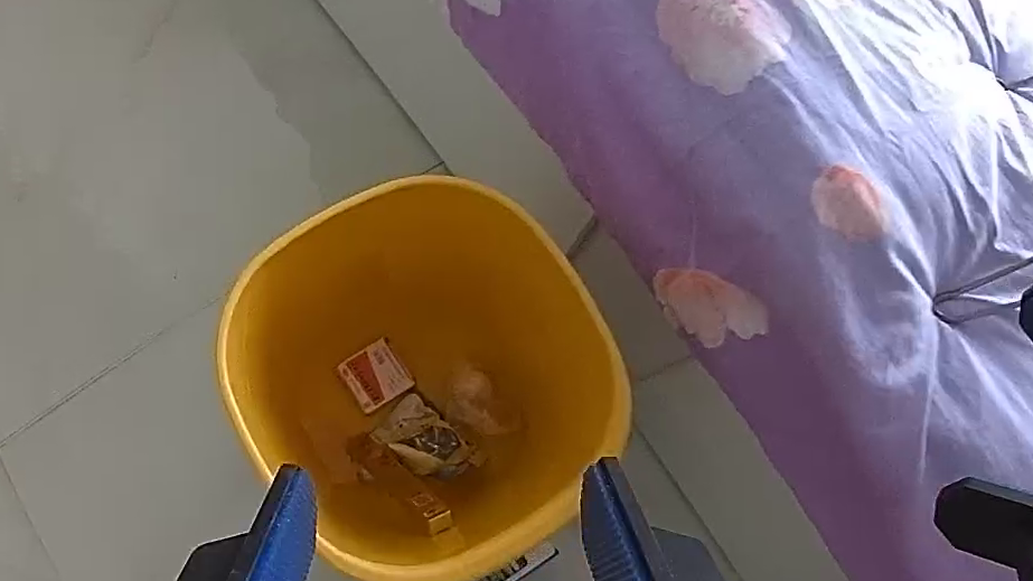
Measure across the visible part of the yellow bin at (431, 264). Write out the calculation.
Real span ≈ 22.7 cm
Edges: (322, 213), (525, 551)
Apparent span = √((525 - 322)² + (551 - 213)²) = 394 px
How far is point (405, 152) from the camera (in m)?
0.837
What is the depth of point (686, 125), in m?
0.355
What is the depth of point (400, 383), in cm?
59.5
